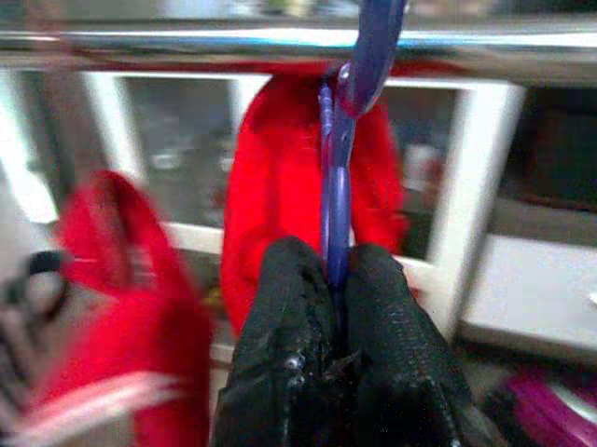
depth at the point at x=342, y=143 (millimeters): 82
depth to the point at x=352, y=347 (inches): 2.5
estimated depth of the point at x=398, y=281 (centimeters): 7.4
